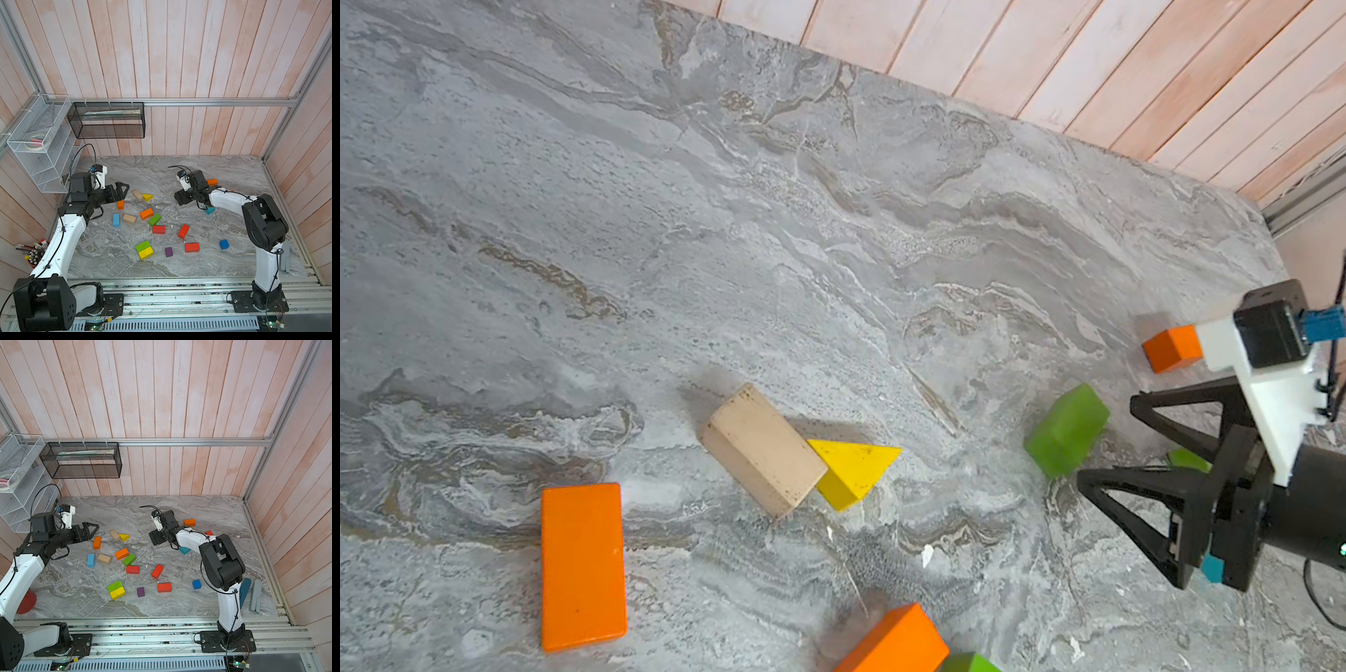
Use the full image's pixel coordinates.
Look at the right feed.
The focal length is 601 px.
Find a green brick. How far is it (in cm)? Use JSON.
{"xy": [1067, 427], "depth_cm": 40.3}
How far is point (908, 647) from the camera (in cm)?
29.4
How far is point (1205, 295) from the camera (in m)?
0.624
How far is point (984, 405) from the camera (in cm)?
41.4
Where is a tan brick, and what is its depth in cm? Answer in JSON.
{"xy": [762, 448], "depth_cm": 29.6}
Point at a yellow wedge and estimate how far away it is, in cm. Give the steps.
Location: (851, 469)
Edge pixels: (849, 507), (855, 444)
Span in the image = sqrt((855 - 849)**2 + (507 - 444)**2) = 63 px
True span ~ 3.2 cm
Depth = focal length * true span / span in the image = 601 * 3.2 / 63 = 30.5 cm
